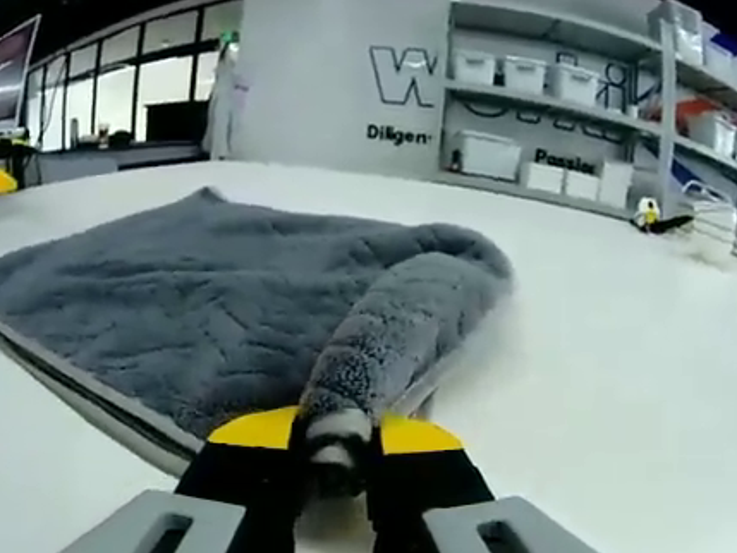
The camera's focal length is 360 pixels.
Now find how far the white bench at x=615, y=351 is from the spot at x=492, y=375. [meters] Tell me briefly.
The spot at x=492, y=375 and the white bench at x=615, y=351 sit about 0.109 m from each other.
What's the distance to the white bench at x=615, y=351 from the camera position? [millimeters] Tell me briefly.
The camera is separated from the white bench at x=615, y=351 by 204 mm.
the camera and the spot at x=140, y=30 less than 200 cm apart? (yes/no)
no
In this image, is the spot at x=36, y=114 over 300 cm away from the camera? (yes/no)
yes
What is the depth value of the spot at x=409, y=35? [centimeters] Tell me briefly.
The spot at x=409, y=35 appears at a camera distance of 232.5 cm.
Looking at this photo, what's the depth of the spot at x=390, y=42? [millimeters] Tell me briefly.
The depth of the spot at x=390, y=42 is 2373 mm.
